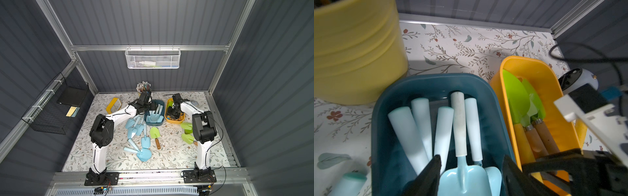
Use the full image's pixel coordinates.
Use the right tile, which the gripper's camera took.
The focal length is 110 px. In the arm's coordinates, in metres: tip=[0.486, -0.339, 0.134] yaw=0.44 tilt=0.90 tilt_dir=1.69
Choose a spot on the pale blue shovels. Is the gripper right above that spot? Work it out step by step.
Pale blue shovels: at (458, 118)
Spot straight below the gripper: (447, 152)
Offset right in the picture ≈ 0.007 m
Offset up in the picture ≈ 0.048 m
Picture right, in the arm's axes = (cos(yaw), sin(yaw)) = (cos(0.44), sin(0.44)) = (0.905, 0.426)
Picture up, in the arm's axes = (-sin(yaw), cos(yaw)) = (-0.426, 0.905)
Move = offset right * picture right + offset up * picture up = 0.007 * (0.905, 0.426) + 0.048 * (-0.426, 0.905) = (-0.014, 0.046) m
Target = tip + move = (0.486, -0.339) + (-0.014, 0.046) = (0.472, -0.293) m
Length of the move = sqrt((-0.014)^2 + 0.046^2) = 0.048 m
Lined up (within 0.02 m)? 0.048 >= 0.02, so no
